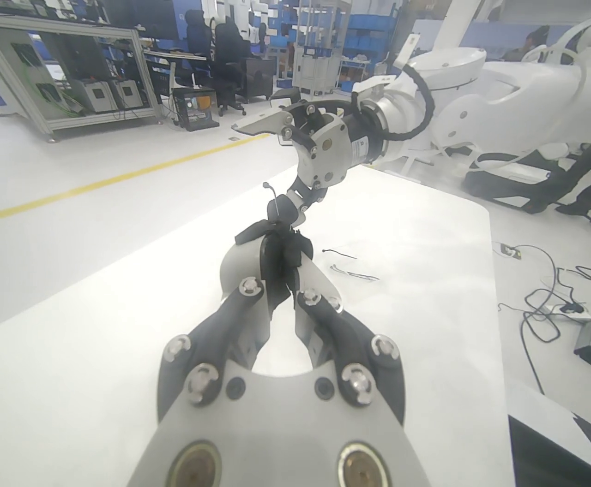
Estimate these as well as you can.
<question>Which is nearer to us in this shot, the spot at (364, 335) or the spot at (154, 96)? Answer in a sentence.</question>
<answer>Of the two, the spot at (364, 335) and the spot at (154, 96), the one nearest the camera is the spot at (364, 335).</answer>
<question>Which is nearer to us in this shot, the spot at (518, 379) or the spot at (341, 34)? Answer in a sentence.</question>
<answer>Of the two, the spot at (518, 379) and the spot at (341, 34), the one nearest the camera is the spot at (518, 379).</answer>
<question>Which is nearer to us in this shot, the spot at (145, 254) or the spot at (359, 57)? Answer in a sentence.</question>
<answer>Of the two, the spot at (145, 254) and the spot at (359, 57), the one nearest the camera is the spot at (145, 254).</answer>
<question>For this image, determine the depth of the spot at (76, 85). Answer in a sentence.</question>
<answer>The range from the camera to the spot at (76, 85) is 219 cm.</answer>
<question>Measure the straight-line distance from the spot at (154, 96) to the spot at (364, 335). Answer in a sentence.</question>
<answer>The direct distance between the spot at (154, 96) and the spot at (364, 335) works out to 352 cm.</answer>
